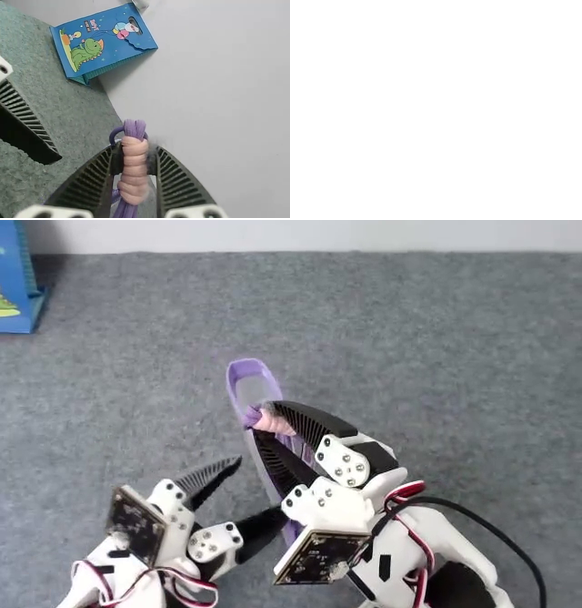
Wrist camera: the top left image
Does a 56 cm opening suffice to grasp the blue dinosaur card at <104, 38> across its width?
Yep

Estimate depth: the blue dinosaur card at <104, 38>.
0.598 m, roughly.

